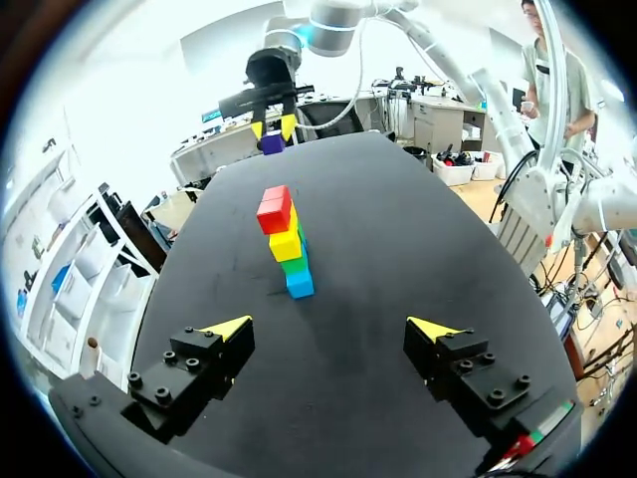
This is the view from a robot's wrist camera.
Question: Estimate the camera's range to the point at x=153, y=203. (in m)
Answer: 1.819 m

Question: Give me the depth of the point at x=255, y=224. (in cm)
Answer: 42.2 cm

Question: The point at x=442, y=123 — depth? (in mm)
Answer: 1536 mm

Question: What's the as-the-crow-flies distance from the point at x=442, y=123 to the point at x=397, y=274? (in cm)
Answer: 198.6 cm

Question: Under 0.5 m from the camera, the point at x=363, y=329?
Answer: Yes

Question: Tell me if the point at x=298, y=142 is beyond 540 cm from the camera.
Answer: No

